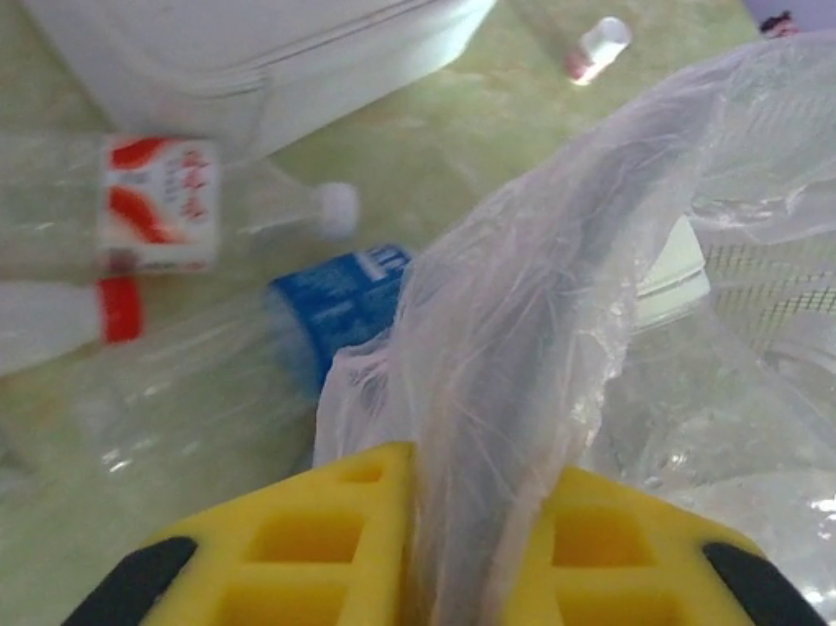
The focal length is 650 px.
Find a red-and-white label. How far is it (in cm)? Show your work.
Position in the image: (159, 215)
Edge pixels: (158, 270), (162, 138)
Apparent size = √((162 - 158)² + (270 - 138)²) = 132 px
Physical size ≈ 6.2 cm
Depth = focal length · physical size / apparent size = 650 · 6.2 / 132 = 30.5 cm
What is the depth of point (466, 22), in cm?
40.2
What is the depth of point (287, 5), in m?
0.32
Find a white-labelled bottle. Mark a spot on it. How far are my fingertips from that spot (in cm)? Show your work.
Where the fingertips would meet: pixel (445, 433), depth ≈ 9.5 cm
White-labelled bottle: pixel (9, 204), depth ≈ 27.1 cm
Ahead = object depth - fingertip depth = 27.1 - 9.5 = 17.6 cm
Right of the fingertips ≈ -18.3 cm
Down from the fingertips ≈ -4.2 cm
Distance = √(ahead² + right² + down²) = √(17.6² + (-18.3)² + (-4.2)²) = 25.7 cm
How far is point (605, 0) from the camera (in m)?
0.56
